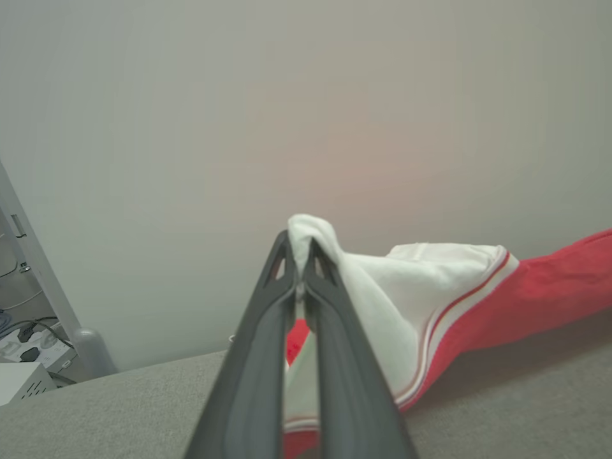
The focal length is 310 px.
the point at (468, 87) or the point at (174, 421) in front = the point at (174, 421)
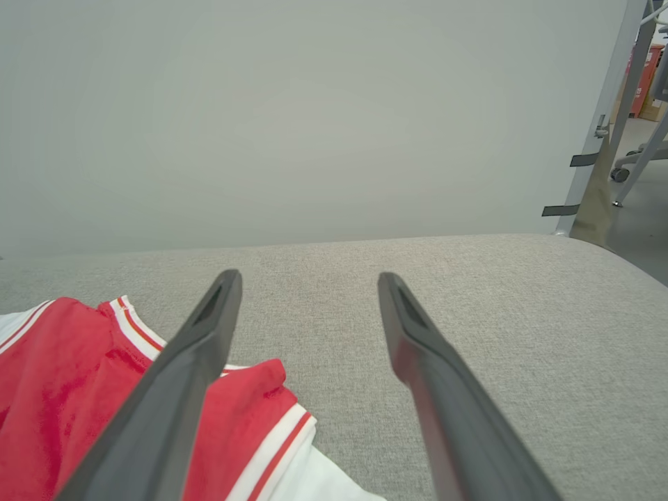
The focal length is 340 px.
the point at (121, 296) or the garment @ (26, 390) in front = the garment @ (26, 390)
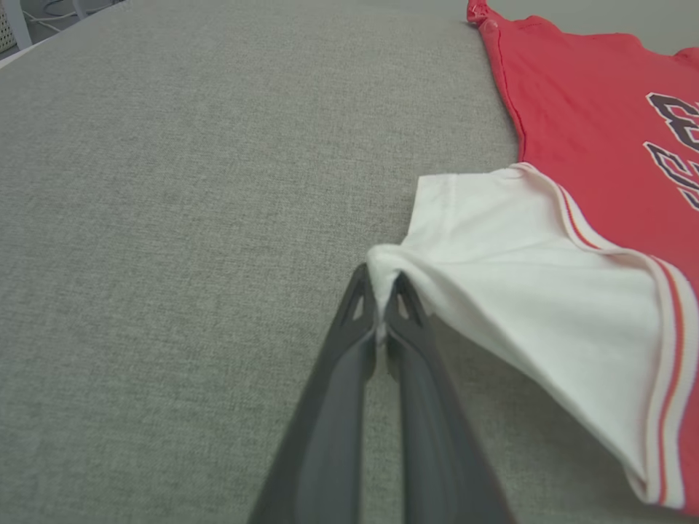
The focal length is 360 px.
the point at (629, 244) or the point at (206, 18) in front = the point at (629, 244)
